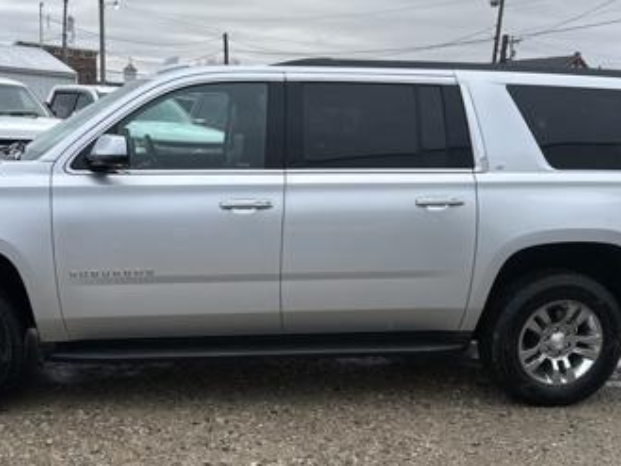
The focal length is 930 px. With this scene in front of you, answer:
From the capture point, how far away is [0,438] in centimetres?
454

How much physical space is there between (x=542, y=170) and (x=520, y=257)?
0.50 metres

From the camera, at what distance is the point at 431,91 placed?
528cm

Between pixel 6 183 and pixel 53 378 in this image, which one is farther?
pixel 53 378

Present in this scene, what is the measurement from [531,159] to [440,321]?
1029 mm

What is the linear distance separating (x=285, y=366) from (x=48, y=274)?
1.93 metres

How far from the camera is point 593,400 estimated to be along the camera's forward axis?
5628 millimetres

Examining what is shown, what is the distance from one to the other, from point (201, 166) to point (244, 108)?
409mm

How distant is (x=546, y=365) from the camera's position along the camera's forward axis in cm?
542

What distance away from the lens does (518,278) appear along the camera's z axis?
17.7 ft

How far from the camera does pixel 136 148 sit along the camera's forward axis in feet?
16.1

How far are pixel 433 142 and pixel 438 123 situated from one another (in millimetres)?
120

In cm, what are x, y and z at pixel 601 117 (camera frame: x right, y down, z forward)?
(165, -65, 546)

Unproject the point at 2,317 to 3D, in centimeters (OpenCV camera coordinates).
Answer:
(-158, 43, 471)

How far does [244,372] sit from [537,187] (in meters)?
2.11

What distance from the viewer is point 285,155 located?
16.5ft

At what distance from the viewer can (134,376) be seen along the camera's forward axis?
5.71 meters

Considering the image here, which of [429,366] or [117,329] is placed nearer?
[117,329]

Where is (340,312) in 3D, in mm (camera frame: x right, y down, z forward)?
(164, 434, 5098)

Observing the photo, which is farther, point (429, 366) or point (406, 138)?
point (429, 366)

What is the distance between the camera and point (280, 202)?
4.92 meters
